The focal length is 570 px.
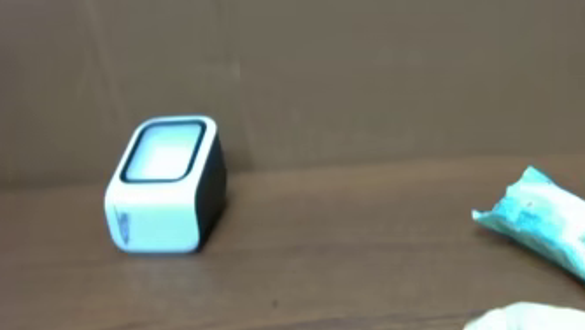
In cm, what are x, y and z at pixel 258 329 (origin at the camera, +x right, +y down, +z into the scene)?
(-2.5, 12.3, 42.4)

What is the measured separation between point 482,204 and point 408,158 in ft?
0.414

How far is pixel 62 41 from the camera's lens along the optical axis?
654 millimetres

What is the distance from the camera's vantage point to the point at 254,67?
24.63 inches

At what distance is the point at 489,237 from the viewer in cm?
47.5

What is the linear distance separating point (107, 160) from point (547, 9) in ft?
1.708

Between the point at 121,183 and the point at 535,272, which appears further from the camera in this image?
the point at 121,183

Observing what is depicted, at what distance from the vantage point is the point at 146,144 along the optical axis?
0.572 metres

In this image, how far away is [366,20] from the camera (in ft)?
1.910

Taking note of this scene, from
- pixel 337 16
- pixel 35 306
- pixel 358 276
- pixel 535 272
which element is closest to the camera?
pixel 535 272

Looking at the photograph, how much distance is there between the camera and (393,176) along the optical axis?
0.602m

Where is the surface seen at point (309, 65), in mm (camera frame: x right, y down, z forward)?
(20, -104, 613)

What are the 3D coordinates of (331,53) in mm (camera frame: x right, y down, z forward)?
(43, -116, 603)

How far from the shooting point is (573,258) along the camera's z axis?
392 millimetres

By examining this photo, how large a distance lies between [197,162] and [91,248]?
0.140 m

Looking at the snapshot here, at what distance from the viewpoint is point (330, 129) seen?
0.639 m

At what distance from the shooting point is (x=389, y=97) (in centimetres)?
61.1

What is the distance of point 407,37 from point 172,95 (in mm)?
267

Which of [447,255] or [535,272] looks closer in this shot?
[535,272]

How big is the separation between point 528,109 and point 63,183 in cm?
55.3

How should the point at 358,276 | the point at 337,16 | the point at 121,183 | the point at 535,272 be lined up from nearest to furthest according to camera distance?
the point at 535,272
the point at 358,276
the point at 121,183
the point at 337,16

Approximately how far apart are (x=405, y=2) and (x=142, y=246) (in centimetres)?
34.6

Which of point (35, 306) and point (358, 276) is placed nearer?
point (358, 276)
